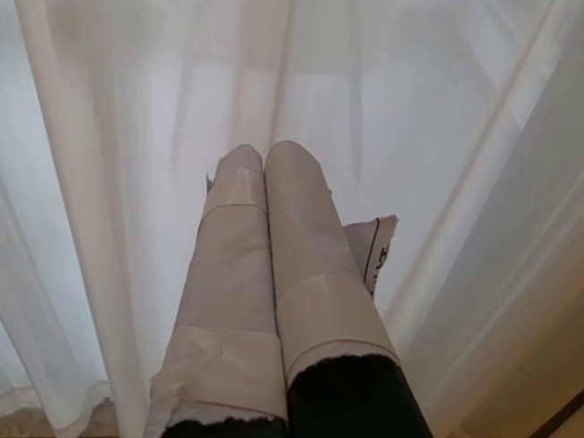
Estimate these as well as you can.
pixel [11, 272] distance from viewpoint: 683 millimeters
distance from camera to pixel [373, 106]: 609 millimeters
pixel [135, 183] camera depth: 611 millimeters
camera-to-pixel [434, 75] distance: 597 millimeters
